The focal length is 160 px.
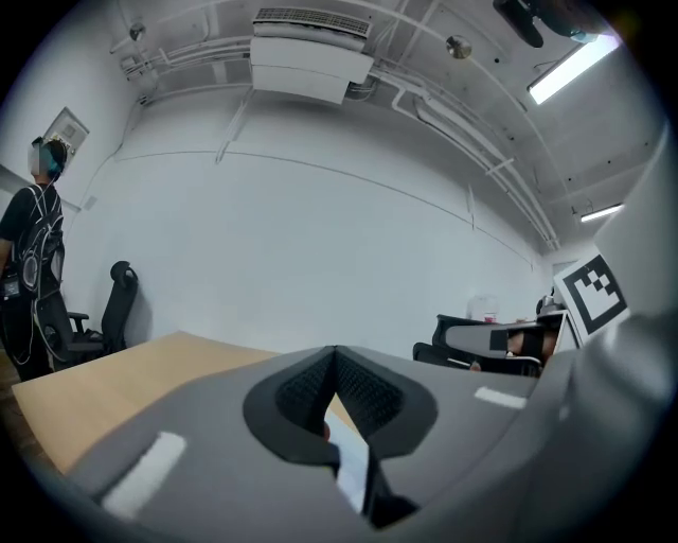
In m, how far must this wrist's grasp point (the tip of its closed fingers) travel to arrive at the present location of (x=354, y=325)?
1.015

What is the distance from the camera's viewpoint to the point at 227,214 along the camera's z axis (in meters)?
0.950

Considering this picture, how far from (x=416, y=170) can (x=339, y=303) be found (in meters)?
1.557

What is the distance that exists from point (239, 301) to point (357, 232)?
3.062ft

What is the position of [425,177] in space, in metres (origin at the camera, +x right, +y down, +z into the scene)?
(0.930, -0.973, 1.435)

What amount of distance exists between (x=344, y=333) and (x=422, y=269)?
82.1 cm

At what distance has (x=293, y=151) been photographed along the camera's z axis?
1.127 metres

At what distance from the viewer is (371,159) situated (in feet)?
4.241

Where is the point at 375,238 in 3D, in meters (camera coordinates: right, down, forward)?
(0.288, -0.238, 1.185)

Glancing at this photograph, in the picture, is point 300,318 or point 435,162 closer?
point 300,318

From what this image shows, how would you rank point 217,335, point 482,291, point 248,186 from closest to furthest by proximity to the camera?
point 217,335 → point 248,186 → point 482,291

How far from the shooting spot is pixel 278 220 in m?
1.031

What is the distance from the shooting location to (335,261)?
1.088 m

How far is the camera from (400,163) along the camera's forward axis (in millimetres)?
1377

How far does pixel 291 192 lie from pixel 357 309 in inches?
37.84

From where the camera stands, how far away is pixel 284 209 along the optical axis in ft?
3.443

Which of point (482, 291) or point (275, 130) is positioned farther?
point (482, 291)

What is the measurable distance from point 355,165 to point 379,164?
0.258m

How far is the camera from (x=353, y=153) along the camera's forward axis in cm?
125.7

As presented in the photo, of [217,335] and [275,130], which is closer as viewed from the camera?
[217,335]

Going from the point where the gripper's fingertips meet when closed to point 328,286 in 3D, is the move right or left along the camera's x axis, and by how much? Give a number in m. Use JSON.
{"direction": "left", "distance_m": 0.066}

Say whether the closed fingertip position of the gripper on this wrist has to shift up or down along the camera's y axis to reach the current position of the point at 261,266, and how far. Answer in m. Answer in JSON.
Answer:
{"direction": "up", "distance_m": 0.070}

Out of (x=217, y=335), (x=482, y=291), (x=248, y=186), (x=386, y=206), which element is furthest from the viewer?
(x=482, y=291)

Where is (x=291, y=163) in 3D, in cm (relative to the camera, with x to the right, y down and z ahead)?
(-36.2, -83.5, 110.6)

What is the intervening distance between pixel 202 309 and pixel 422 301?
1.619 meters

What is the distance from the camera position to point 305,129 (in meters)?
1.185

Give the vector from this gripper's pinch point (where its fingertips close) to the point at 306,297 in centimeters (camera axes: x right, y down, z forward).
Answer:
(-20.9, 13.0, 90.6)
